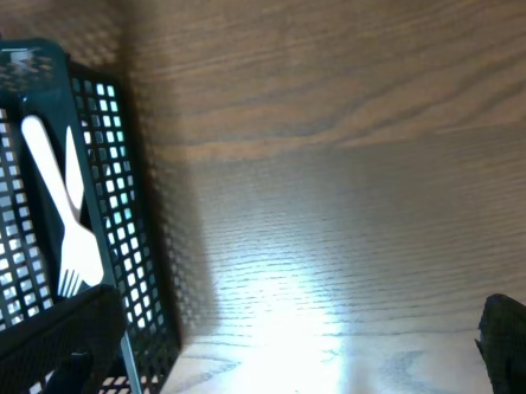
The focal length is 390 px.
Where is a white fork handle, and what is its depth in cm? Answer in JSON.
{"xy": [32, 127], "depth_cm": 33.3}
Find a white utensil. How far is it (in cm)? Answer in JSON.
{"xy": [79, 262], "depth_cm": 33.8}
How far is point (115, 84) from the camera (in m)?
0.317
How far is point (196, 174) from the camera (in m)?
0.331
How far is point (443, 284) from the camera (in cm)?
31.5
